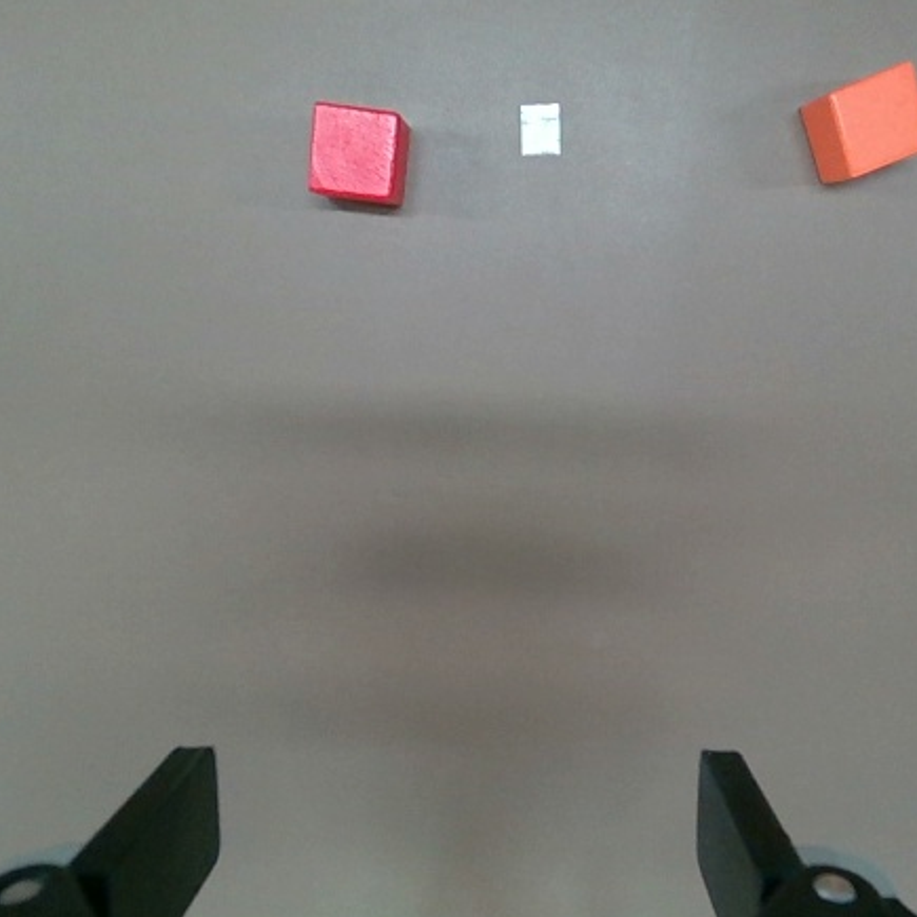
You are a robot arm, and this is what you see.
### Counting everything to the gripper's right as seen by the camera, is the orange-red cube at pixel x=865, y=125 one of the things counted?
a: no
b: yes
b: yes

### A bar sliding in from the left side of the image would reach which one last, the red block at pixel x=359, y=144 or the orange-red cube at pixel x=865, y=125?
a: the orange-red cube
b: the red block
a: the orange-red cube

